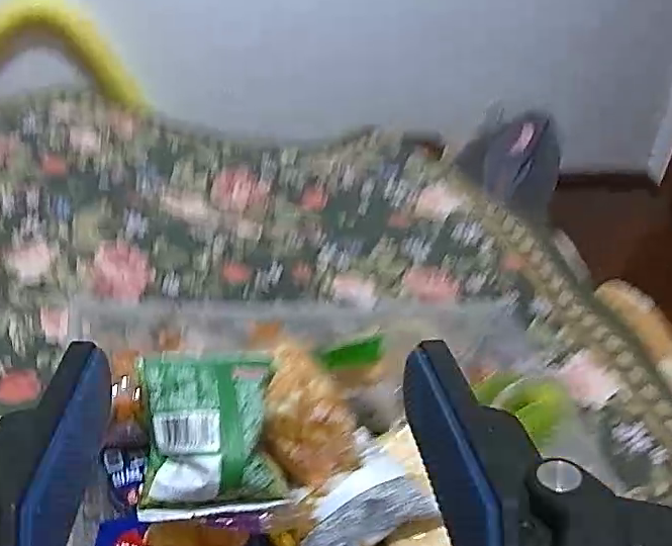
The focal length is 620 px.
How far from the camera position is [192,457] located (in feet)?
0.704

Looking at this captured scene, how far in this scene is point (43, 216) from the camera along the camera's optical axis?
0.462m

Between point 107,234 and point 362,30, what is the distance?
1210 millimetres

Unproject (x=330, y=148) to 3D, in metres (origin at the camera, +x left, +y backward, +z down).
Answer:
(0.005, -0.743, -0.151)

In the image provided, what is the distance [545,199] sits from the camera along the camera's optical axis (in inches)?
62.21

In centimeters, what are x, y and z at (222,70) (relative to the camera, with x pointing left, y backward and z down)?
(27.2, -143.7, -49.2)

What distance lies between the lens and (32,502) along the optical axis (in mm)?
74

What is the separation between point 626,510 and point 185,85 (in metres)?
1.488

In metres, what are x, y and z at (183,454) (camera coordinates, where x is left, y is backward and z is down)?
(0.054, -0.215, 0.067)

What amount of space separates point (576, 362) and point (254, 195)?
1.160ft

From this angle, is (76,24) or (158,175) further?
(76,24)

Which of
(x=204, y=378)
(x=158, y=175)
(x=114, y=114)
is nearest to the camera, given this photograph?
(x=204, y=378)

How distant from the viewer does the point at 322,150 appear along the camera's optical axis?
74.5 centimetres

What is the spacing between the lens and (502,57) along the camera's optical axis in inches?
66.11

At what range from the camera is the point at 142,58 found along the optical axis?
4.411 ft

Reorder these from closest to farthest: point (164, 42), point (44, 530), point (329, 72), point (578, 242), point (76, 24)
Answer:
point (44, 530), point (76, 24), point (164, 42), point (329, 72), point (578, 242)

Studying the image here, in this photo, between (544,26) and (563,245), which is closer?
(563,245)

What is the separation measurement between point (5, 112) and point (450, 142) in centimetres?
142.6

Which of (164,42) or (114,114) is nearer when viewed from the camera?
(114,114)

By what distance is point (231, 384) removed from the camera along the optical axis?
236 millimetres

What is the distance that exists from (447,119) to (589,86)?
550 millimetres

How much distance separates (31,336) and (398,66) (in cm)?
140.9

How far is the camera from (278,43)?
56.72 inches
